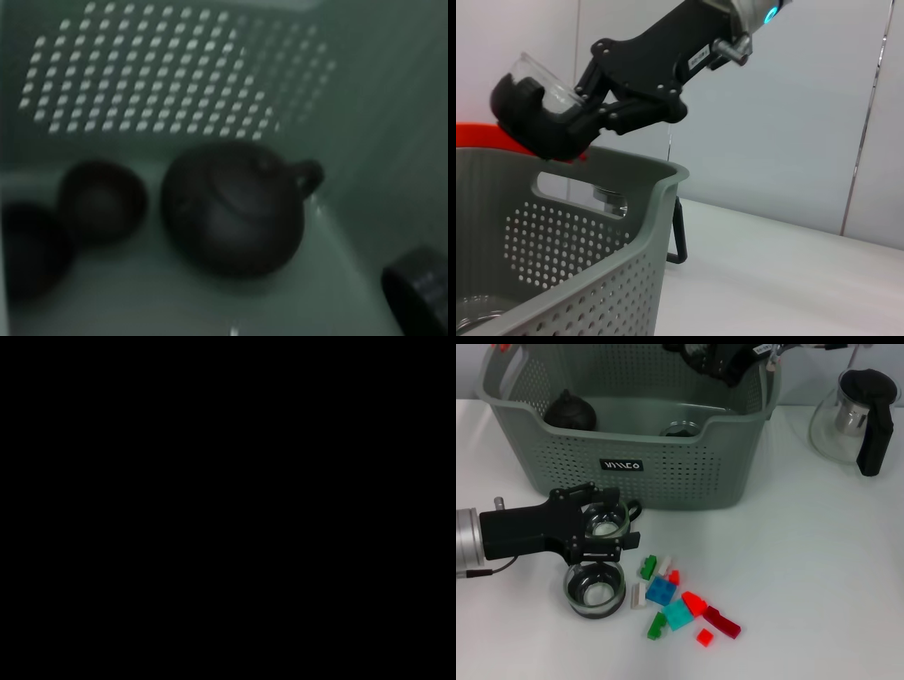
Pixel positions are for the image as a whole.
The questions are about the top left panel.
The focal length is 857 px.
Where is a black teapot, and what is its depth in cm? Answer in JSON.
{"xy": [235, 206], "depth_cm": 44.4}
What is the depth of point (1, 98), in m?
0.423
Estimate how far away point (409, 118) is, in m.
0.466
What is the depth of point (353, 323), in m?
0.471
